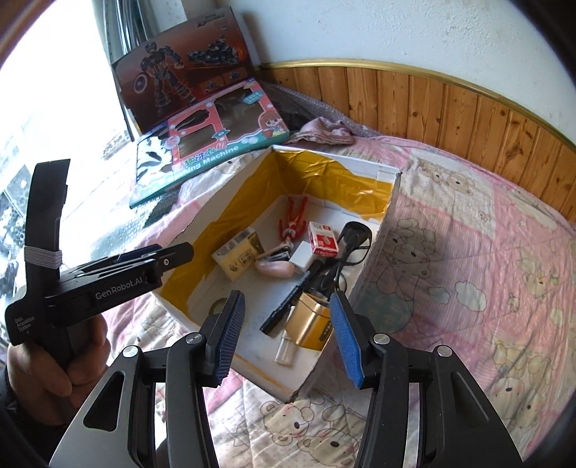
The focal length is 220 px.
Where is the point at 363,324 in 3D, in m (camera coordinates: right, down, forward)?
(0.033, 0.036, 0.084)

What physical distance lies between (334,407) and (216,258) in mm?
261

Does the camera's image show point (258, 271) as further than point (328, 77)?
No

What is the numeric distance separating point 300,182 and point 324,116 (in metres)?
0.353

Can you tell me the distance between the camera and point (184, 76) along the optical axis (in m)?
0.533

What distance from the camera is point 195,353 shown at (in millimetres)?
67

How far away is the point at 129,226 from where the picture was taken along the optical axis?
48.4cm

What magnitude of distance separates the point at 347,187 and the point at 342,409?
329mm

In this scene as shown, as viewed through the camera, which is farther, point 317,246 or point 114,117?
point 114,117

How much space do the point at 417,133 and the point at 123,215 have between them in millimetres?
853

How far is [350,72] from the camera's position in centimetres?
47.2

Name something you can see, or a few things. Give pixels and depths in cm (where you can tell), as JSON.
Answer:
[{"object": "yellow carton", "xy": [239, 257], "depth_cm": 33.4}, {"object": "dark robot toy box", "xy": [183, 75], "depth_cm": 53.1}, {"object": "small clear tube", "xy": [284, 351]}, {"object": "gold tin", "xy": [313, 324]}, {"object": "white block", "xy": [304, 259], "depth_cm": 32.9}, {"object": "black marker pen", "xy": [288, 306]}]

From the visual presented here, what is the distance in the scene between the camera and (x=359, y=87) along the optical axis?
0.492m

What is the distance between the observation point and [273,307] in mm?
310

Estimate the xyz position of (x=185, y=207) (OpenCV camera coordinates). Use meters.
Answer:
(-0.218, -0.068, 0.451)

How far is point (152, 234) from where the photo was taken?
42.6 cm

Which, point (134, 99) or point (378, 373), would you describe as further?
point (134, 99)

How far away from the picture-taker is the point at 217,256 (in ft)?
1.042
